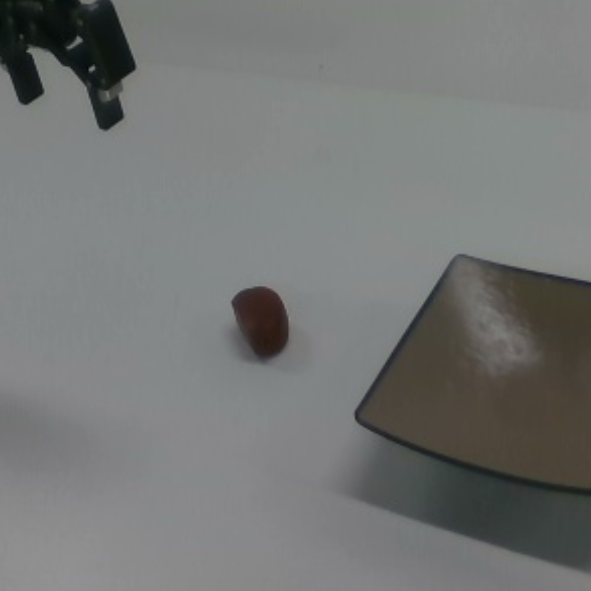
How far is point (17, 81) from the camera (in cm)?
95.5
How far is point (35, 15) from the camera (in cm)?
88.3
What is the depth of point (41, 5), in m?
0.872
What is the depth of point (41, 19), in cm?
88.0
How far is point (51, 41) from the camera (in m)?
0.878
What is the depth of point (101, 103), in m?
0.902
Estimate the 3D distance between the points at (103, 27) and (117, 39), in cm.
1.6
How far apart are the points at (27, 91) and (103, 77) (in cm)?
12.1
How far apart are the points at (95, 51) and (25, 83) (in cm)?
12.7
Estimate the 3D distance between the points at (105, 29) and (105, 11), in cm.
1.3
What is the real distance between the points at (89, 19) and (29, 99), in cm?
14.7
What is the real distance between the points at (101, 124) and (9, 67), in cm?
9.8
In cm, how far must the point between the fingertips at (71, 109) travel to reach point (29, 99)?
4.4
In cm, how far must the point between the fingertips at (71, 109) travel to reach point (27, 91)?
4.5
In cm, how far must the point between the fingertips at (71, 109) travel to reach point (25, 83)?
4.7
